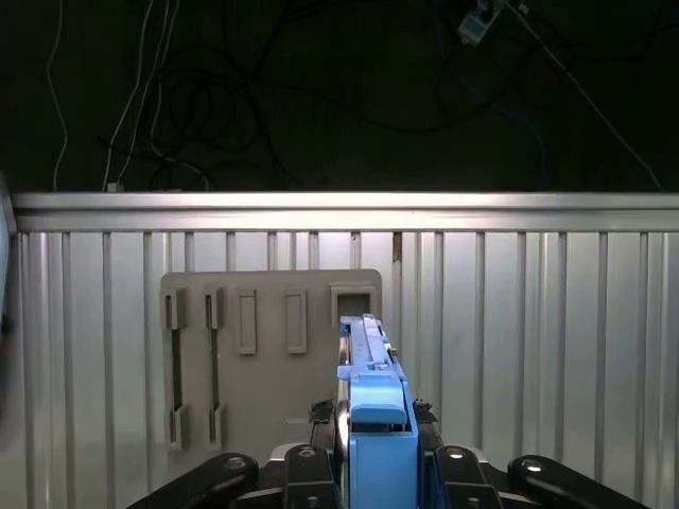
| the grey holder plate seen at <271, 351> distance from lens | 39.2 centimeters. |
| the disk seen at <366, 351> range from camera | 18.7 centimeters. |
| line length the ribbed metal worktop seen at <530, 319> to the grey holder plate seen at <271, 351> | 25.0 centimeters. |
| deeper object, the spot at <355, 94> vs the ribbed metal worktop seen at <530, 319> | The spot at <355, 94>. |
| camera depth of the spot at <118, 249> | 39.9 centimeters. |
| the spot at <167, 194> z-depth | 39.8 centimeters. |
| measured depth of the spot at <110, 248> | 39.9 centimeters. |
